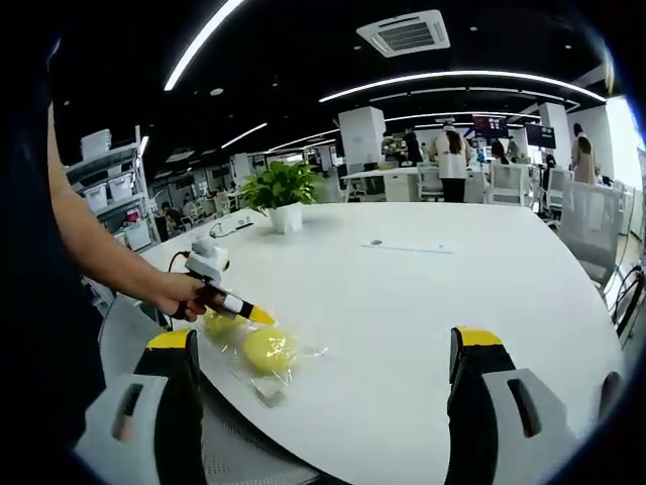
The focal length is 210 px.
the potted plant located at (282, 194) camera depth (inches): 35
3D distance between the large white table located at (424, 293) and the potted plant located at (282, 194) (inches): 27
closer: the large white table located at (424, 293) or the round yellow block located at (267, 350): round yellow block
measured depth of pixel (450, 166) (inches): 85
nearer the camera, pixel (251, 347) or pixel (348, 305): pixel (251, 347)
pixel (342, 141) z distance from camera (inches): 224
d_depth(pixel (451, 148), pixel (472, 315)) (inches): 70
